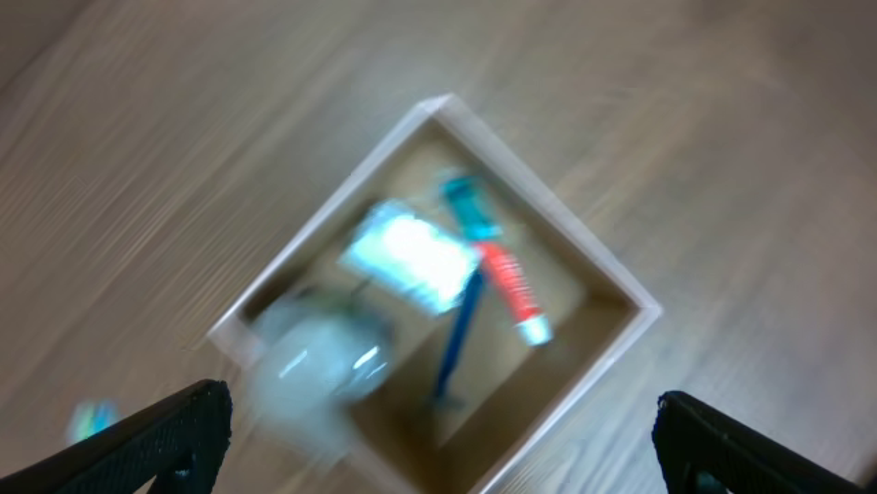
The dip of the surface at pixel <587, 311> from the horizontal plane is 89 deg.
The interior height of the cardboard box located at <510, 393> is 0.101 m.
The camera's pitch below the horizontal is 87 deg.
